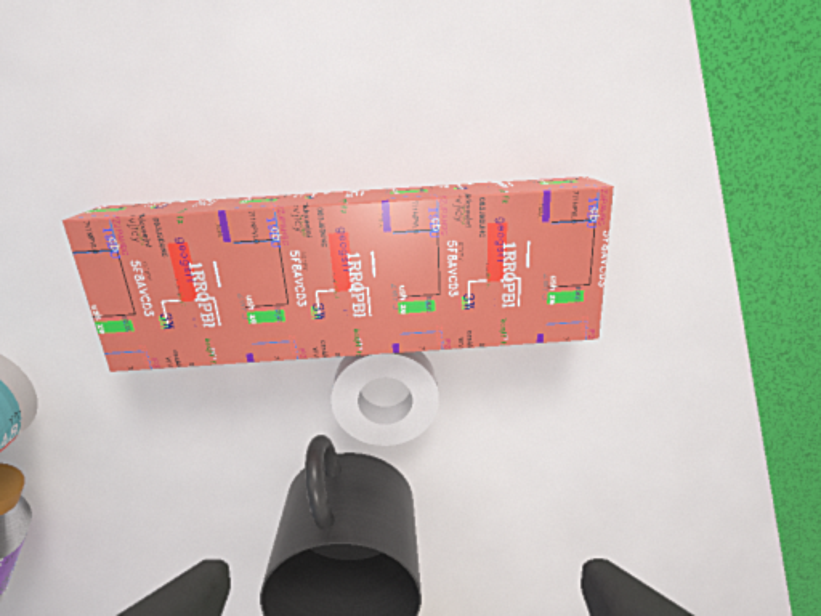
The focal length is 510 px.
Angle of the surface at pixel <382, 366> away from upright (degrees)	90
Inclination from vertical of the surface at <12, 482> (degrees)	0
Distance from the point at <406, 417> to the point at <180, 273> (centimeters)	14.6
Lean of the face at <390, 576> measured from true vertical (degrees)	1
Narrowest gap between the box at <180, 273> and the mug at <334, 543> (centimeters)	5.0
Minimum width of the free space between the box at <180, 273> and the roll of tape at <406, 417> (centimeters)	0.8
